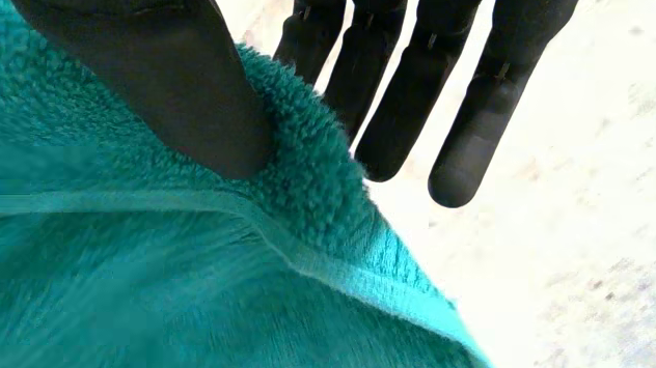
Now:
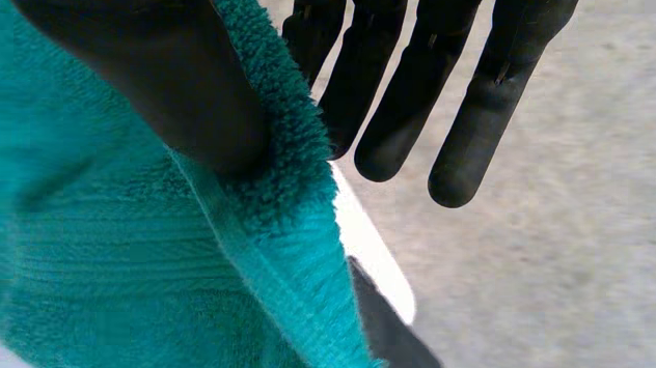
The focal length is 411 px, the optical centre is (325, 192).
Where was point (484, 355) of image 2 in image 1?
out of view
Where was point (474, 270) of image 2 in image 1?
[552, 324]
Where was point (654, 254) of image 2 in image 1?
out of view
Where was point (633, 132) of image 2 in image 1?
out of view
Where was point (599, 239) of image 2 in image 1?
out of view
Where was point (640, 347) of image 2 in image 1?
out of view
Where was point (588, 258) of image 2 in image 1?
out of view
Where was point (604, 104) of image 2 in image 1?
[652, 94]
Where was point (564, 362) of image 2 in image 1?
out of view
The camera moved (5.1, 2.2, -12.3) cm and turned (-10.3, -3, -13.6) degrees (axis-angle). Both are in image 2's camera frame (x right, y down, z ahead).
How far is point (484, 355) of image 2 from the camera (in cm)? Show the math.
Same point in image 1: out of view, so can't triangulate
Estimated depth ~ 75.8 cm
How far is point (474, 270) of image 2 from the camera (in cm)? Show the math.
Same point in image 1: (552, 324)
Lens distortion: small
Corrected for the turn = (552, 324) rotated by (10.3, 3, 13.6) degrees = (540, 299)
Shift in x = 540 - 474 = 66 px
Pixels from centre = 540 - 325 = 215 px
Depth = (focal length * move right - pixels from centre * move ahead) / shift = (411 * 5.1 - 215 * (-12.3)) / 66 = (2096.1 - (-2644.5)) / 66 = 4740.6 / 66 = 71.8 cm
